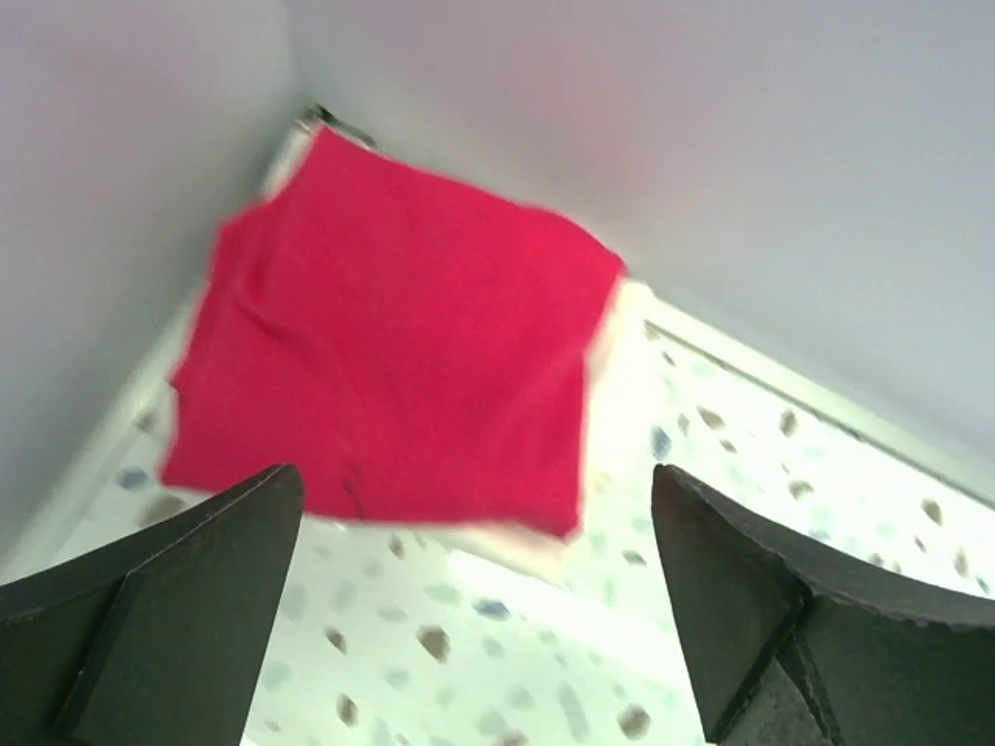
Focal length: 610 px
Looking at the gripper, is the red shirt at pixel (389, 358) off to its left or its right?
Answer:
left
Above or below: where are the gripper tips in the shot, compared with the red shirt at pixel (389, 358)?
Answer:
below
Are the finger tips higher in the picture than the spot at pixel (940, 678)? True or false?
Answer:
true
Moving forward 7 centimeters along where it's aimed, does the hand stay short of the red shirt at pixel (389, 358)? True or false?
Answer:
true
